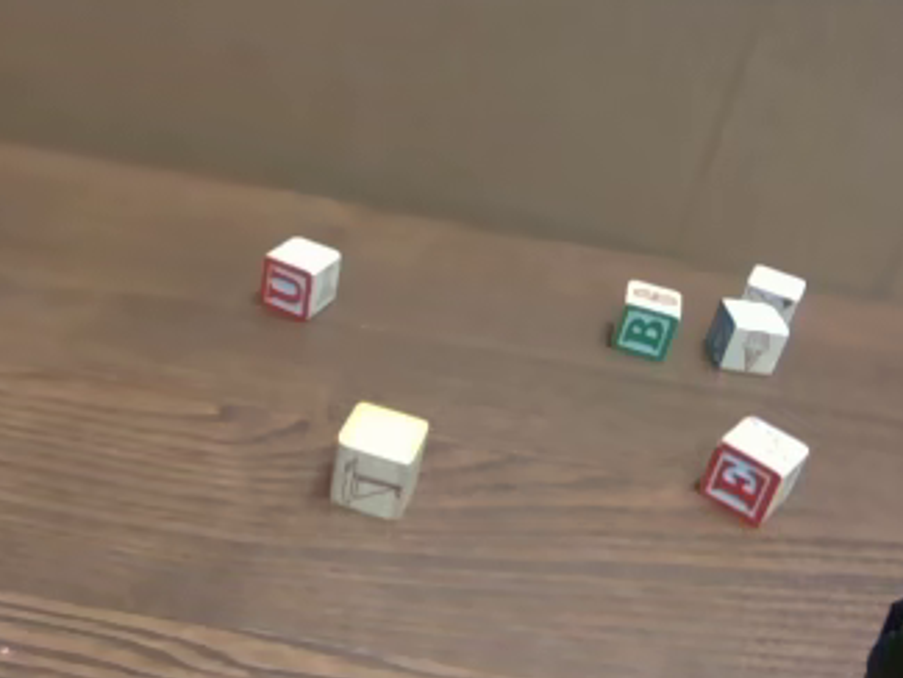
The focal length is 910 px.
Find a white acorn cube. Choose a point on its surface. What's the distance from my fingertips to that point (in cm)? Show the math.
Where the fingertips would meet: pixel (377, 650), depth: about 9.5 cm
White acorn cube: pixel (379, 434), depth: about 35.1 cm
Forward = object depth - fingertip depth = 35.1 - 9.5 = 25.6 cm
Right of the fingertips: about -0.2 cm
Down from the fingertips: about 0.7 cm
Straight-line distance = sqrt(forward^2 + right^2 + down^2) = sqrt(25.6^2 + (-0.2)^2 + 0.7^2) = 25.6 cm
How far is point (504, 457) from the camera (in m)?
0.402
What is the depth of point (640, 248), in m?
0.633
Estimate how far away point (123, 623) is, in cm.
29.4
